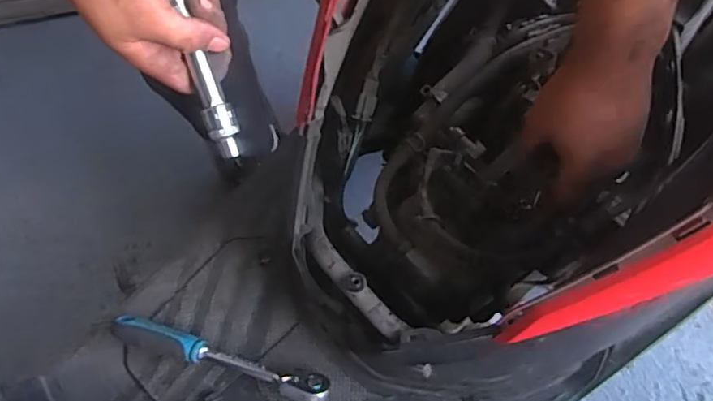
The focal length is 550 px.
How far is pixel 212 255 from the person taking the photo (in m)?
0.649

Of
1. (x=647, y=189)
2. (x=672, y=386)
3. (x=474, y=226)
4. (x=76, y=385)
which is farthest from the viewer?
(x=672, y=386)

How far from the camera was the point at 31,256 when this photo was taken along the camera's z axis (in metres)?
0.986

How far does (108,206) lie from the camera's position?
3.290 ft

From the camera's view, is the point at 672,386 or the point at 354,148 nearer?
the point at 354,148

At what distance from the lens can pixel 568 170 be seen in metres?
0.404

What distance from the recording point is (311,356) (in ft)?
1.957

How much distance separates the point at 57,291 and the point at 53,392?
0.358 metres

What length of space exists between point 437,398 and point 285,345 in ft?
0.562

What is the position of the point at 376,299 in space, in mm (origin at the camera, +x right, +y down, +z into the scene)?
(19, 87, 489)

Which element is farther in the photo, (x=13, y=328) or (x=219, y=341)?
(x=13, y=328)

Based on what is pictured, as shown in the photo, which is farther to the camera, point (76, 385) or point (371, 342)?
point (76, 385)

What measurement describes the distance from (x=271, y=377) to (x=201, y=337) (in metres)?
0.097

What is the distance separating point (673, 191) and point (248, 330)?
444 mm

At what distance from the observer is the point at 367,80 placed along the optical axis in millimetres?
517

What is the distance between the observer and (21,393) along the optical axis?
62.6cm

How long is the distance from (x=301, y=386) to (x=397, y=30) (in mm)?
358

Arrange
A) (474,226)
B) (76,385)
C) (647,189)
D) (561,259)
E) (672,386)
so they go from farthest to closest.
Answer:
1. (672,386)
2. (76,385)
3. (561,259)
4. (647,189)
5. (474,226)

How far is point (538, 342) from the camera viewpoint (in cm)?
41.5

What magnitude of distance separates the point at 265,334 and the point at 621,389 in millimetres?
587

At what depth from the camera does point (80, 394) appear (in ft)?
2.086

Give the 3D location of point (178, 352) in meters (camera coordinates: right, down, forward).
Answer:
(-0.183, 0.158, 0.598)

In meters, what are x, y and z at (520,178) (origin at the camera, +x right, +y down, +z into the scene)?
(0.144, -0.019, 0.471)
